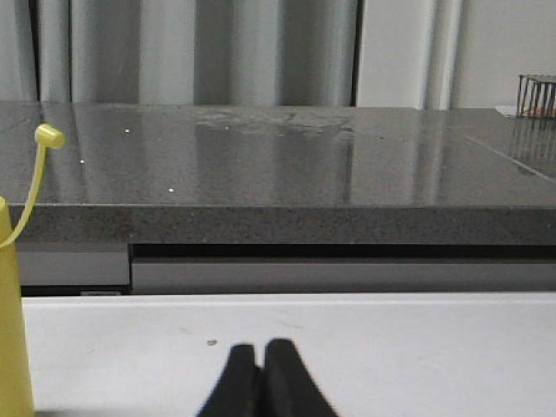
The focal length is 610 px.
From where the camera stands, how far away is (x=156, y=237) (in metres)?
0.579

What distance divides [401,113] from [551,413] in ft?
2.493

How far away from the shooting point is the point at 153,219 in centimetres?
57.4

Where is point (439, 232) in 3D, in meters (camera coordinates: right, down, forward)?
(0.158, 0.023, 0.603)

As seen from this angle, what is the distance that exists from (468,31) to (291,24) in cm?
33.8

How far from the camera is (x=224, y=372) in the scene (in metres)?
0.098

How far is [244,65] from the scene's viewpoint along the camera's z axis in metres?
1.204

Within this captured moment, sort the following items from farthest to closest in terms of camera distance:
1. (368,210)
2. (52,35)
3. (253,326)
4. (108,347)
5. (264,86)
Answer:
(264,86) > (52,35) > (368,210) > (253,326) > (108,347)

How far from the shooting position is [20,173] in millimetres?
653

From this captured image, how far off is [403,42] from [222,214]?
0.743 metres

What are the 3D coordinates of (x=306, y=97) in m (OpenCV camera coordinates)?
(0.057, -0.220, 1.223)

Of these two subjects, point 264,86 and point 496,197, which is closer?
point 496,197

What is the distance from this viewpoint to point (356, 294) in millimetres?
623

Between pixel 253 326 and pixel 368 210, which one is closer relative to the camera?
pixel 253 326

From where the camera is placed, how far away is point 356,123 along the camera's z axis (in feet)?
3.325

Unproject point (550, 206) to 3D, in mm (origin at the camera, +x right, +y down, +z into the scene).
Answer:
(266, -2, 612)

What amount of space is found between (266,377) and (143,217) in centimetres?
49.3

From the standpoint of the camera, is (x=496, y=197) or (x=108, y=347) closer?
(x=108, y=347)

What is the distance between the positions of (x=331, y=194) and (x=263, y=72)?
622 mm

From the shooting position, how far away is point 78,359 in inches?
19.39

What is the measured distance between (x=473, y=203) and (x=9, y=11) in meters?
0.883

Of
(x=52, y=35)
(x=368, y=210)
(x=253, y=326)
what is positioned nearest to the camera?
(x=253, y=326)

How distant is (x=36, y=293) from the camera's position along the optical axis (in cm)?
60.4
